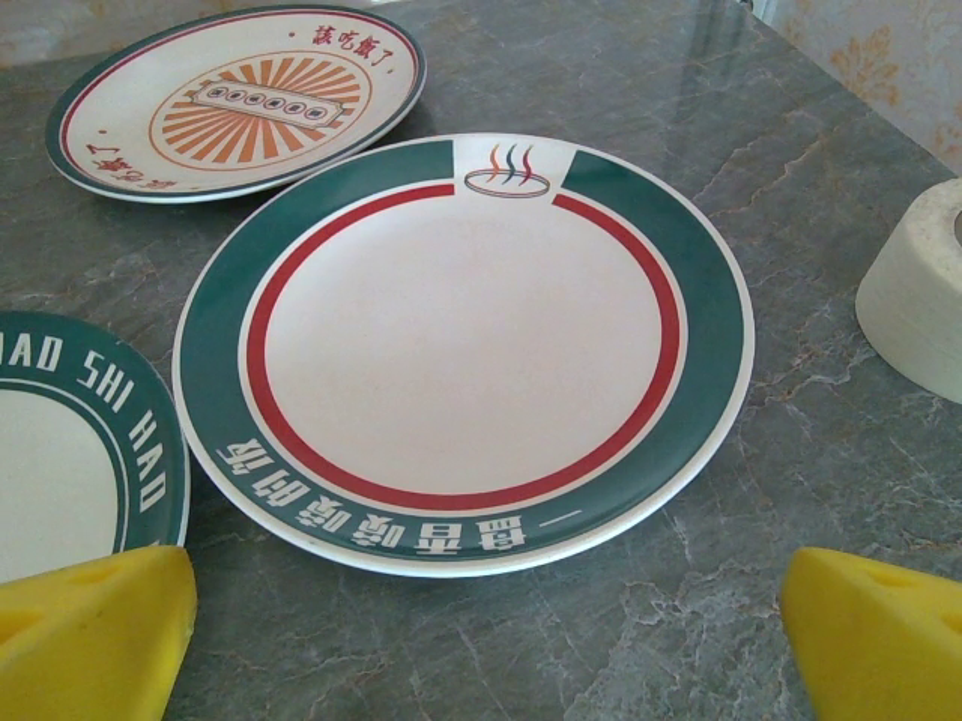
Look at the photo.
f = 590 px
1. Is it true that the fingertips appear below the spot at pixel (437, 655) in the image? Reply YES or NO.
NO
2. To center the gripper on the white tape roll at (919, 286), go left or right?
right
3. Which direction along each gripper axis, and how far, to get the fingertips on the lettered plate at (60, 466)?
12.7 cm left / 3.2 cm down / 7.2 cm forward
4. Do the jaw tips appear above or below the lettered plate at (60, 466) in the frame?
below
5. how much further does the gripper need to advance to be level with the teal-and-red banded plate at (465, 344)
around 10.7 cm
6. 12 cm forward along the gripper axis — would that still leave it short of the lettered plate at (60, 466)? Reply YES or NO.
NO
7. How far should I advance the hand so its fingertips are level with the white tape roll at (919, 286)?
around 9.1 cm
